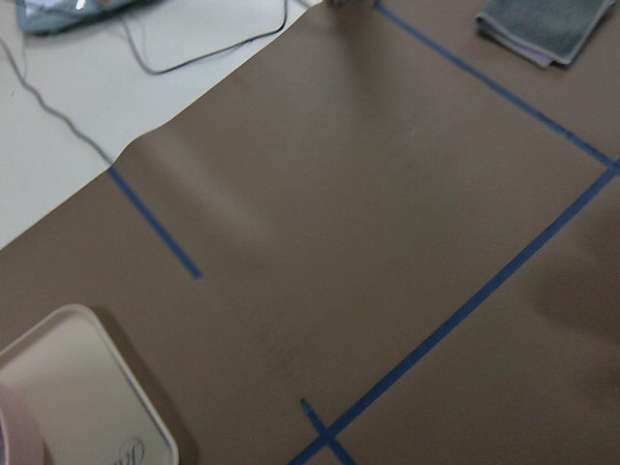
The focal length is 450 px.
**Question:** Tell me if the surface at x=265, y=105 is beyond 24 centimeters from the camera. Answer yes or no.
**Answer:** Yes

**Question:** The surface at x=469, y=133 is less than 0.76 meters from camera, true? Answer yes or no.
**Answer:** Yes

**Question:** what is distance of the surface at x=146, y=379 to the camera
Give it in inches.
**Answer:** 17.7 inches

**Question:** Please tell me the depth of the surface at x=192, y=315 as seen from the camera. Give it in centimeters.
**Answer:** 46.5 centimeters

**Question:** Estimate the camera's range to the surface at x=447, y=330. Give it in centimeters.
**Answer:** 42.6 centimeters

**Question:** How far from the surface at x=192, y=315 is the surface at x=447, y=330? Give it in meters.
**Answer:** 0.254 meters

